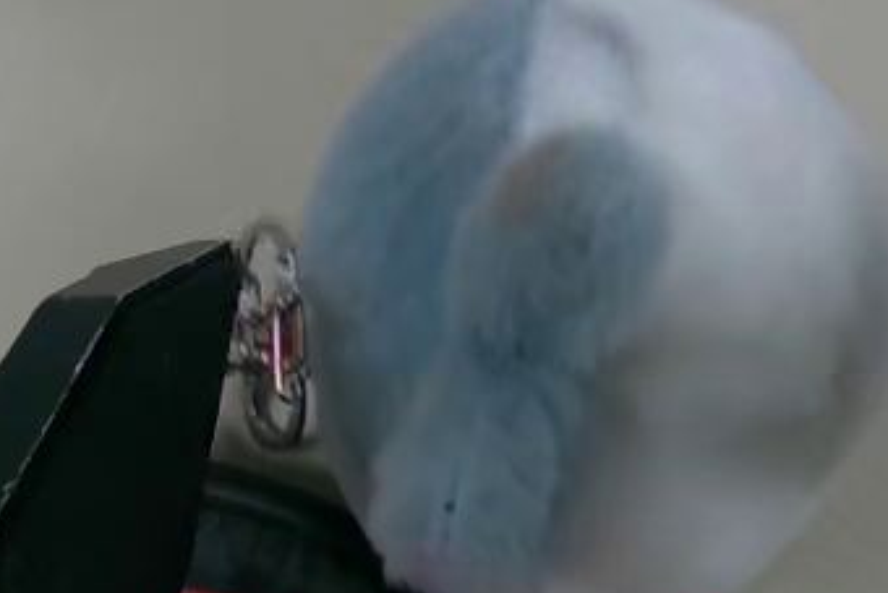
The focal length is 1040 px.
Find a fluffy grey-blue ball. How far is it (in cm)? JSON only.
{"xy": [602, 293], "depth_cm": 7.9}
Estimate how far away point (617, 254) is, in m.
0.079
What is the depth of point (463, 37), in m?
0.102
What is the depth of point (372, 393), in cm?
9.7
